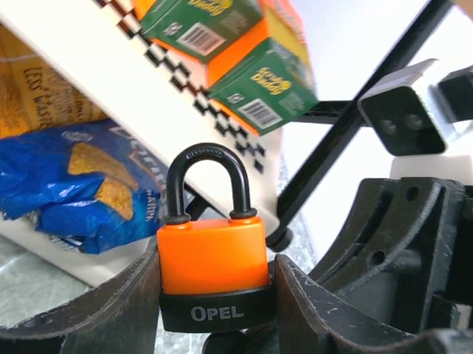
Input: If this photo were turned upside down, which would then appear higher in it: the black shackle @ (198, 153) or the padlock @ (218, 291)?
Output: the padlock
Input: When handing tools across in bottom-to-top image order, which of the black shackle @ (198, 153) or the padlock @ (218, 291) passes over last?
Output: the black shackle
